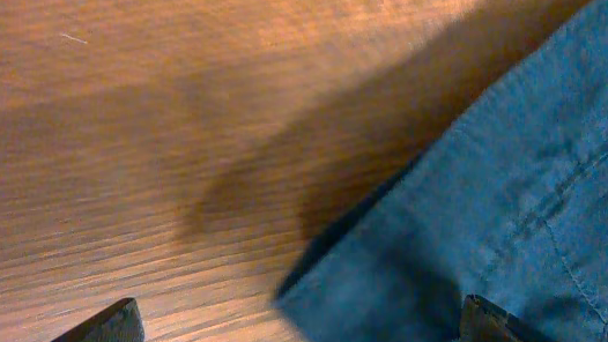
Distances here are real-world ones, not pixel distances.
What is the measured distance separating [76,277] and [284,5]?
4.00 inches

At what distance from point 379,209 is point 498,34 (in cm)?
6.8

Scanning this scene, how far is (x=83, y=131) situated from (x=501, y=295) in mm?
145

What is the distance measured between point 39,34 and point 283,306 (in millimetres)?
106

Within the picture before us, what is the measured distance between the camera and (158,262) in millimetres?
113

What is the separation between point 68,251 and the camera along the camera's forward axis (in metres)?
0.109

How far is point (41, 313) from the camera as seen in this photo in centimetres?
11.0

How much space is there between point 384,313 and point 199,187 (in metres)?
0.074

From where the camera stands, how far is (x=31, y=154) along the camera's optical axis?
105mm

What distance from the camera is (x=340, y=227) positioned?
0.393 ft

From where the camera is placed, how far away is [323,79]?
11.5 cm

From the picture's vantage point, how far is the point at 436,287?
0.126m

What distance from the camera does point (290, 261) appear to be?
11.9 centimetres

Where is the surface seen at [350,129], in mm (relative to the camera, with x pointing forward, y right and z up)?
(117, 15, 13)

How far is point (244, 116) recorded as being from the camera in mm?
112

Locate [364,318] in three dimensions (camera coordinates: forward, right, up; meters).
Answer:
(0.125, 0.021, -0.050)

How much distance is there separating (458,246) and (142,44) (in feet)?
0.384

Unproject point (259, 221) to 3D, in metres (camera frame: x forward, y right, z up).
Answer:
(0.116, -0.014, -0.016)

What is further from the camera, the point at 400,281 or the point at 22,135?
the point at 400,281
